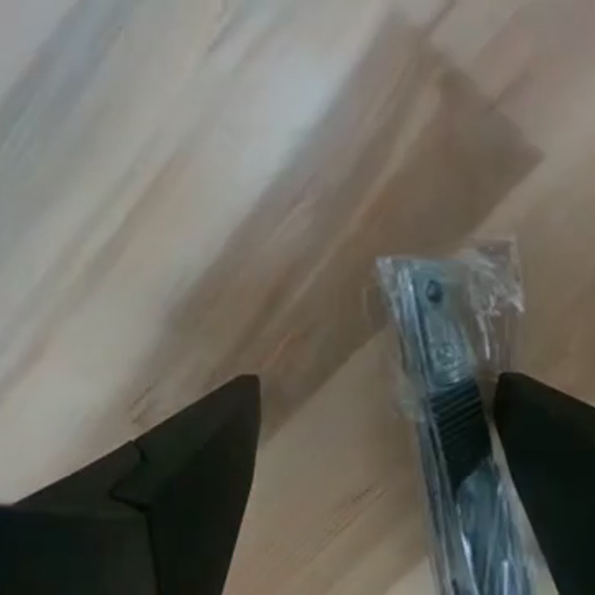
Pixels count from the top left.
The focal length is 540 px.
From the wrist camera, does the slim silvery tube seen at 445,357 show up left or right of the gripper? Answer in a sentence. Horizontally, the slim silvery tube seen at 445,357 is offset from the gripper to the right.
